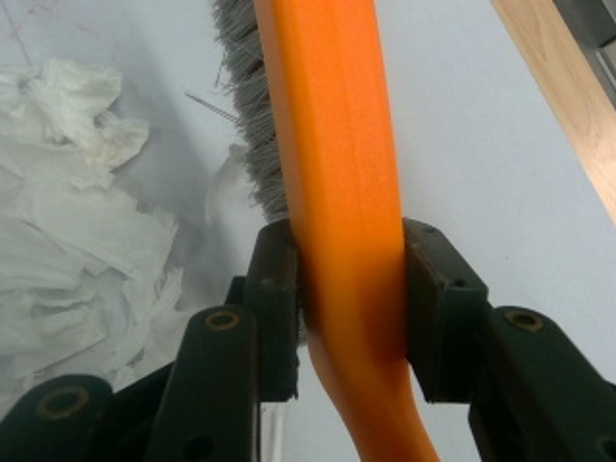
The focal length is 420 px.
estimated depth of point (24, 345) (centimetres) = 16.3
camera-to-point (568, 51) distance (centimetres) = 35.3
foreground pick, point (530, 101) vs point (266, 283) = point (266, 283)
point (124, 362) or point (580, 276) farther away = point (580, 276)
point (487, 441) depth from viewpoint (centimetres) = 7.0
